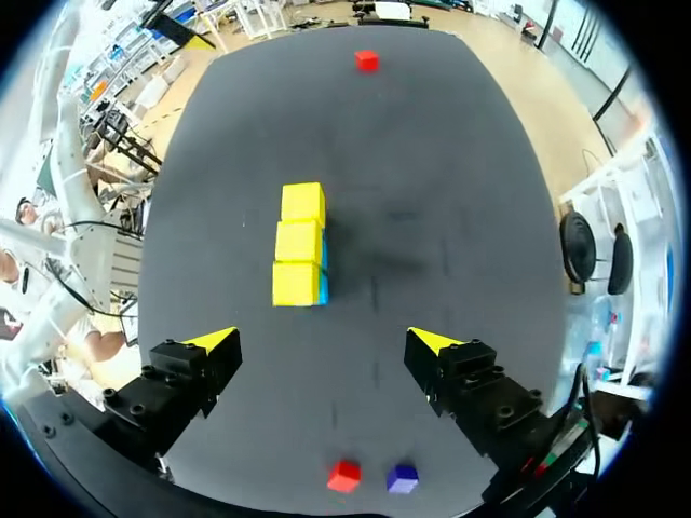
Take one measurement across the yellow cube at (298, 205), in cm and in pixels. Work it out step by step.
True span: about 3.3 cm
Endpoints: (282, 205), (324, 205)
Apparent span = 324 - 282 = 42 px
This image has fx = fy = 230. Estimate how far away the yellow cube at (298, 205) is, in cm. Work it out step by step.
Distance = focal length * true span / apparent span = 230 * 3.3 / 42 = 18.1 cm
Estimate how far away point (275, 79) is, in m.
0.34
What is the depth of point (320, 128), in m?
0.29
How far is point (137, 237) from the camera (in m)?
0.51
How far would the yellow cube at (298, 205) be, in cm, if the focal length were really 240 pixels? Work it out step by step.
Distance = focal length * true span / apparent span = 240 * 3.3 / 42 = 18.9 cm
